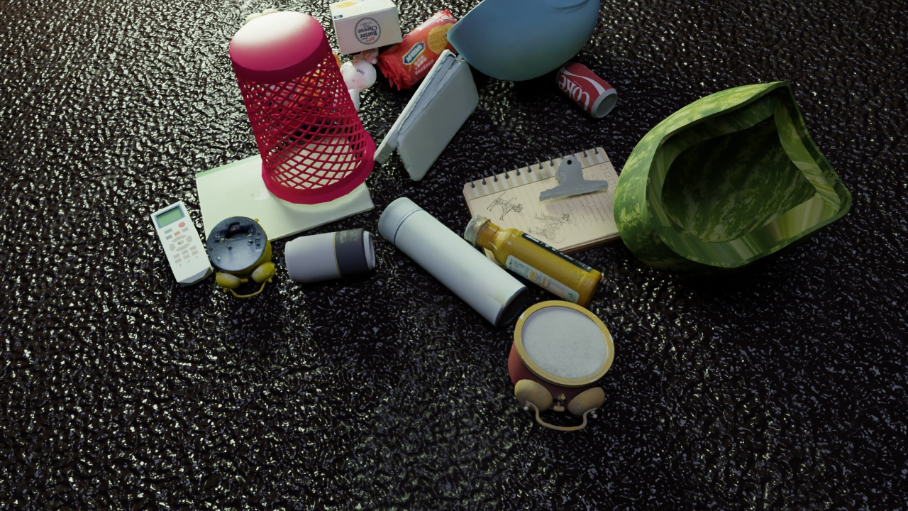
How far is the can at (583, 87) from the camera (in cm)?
104.3
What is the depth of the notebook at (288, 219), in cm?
101.3
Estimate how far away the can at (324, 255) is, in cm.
90.5
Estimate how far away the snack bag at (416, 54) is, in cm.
111.3
